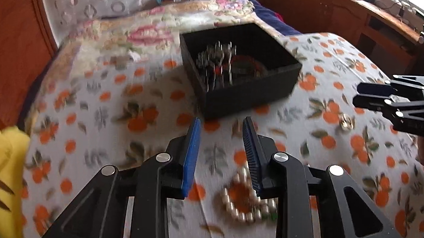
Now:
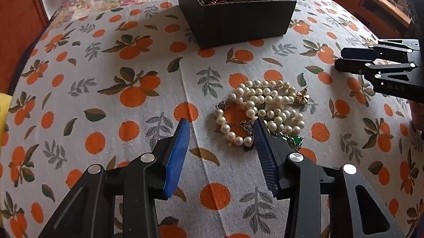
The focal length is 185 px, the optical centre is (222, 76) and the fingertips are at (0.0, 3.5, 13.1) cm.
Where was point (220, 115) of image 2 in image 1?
[226, 195]
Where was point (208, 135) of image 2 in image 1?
[215, 212]
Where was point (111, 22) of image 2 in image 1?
[116, 84]
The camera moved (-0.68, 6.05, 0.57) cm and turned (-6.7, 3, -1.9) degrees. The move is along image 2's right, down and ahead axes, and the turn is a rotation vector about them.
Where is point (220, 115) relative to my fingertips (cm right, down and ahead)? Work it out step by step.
Same point in image 1: (226, 195)
Lens distortion: too large to triangulate
Estimated depth ≈ 15.2 cm
Right of the camera = (x − centre x) × depth / focal length = (220 − 222) × 15.2 / 185 = -0.2 cm
Down from the camera = (y − centre y) × depth / focal length = (115 − 76) × 15.2 / 185 = 3.2 cm
Offset = (right, down, depth) − fingertips = (-0.2, 3.2, 15.2) − (0.0, 3.5, 13.1) = (-0.2, -0.3, 2.1) cm
Between the fingers? no
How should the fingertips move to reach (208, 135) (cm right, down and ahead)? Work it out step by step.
Same point in image 1: (215, 212)
Lens distortion: too large to triangulate
Estimated depth ≈ 14.3 cm
Right of the camera = (x − centre x) × depth / focal length = (208 − 222) × 14.3 / 185 = -1.1 cm
Down from the camera = (y − centre y) × depth / focal length = (135 − 76) × 14.3 / 185 = 4.6 cm
Offset = (right, down, depth) − fingertips = (-1.1, 4.6, 14.3) − (0.0, 3.5, 13.1) = (-1.1, 1.1, 1.2) cm
Between the fingers? maybe
